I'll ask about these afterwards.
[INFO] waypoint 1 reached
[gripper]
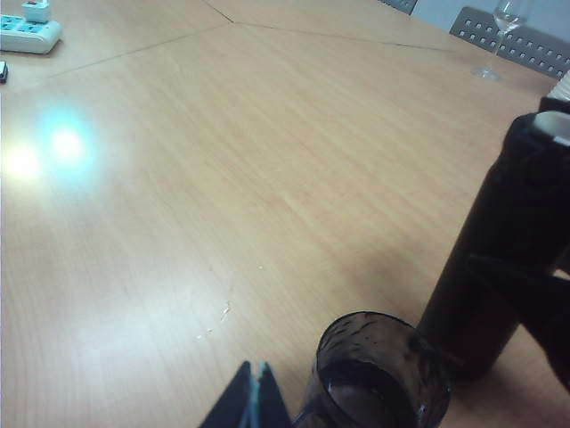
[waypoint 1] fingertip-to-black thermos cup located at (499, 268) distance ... 194 mm
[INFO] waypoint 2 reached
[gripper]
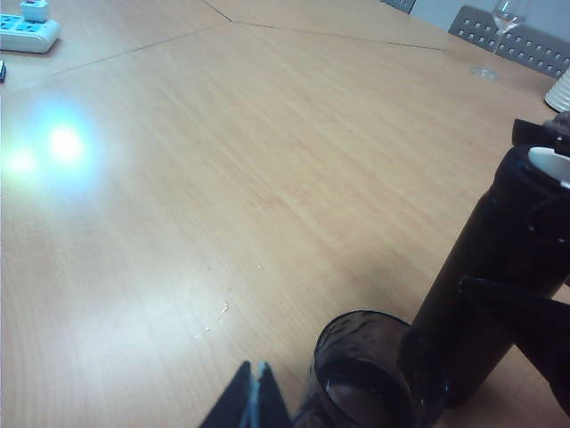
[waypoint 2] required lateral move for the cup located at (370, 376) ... Right
